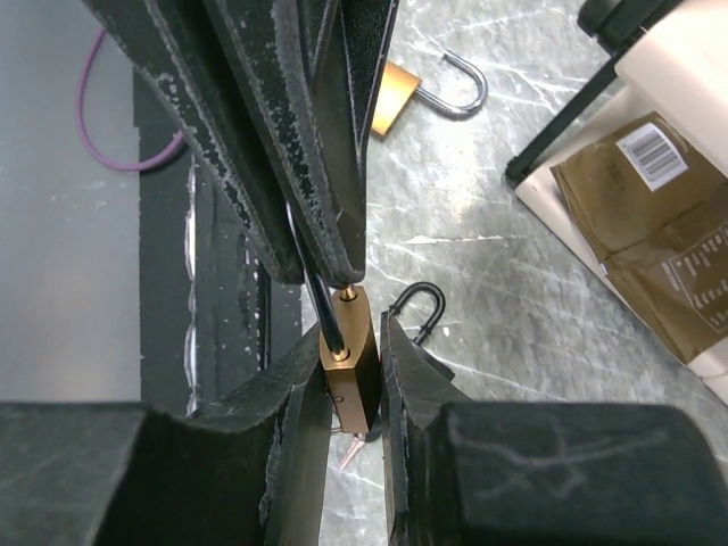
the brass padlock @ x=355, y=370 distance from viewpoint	11 cm
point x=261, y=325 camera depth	42 cm
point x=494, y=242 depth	42 cm
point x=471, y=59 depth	44 cm
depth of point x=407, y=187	43 cm
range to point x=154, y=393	42 cm
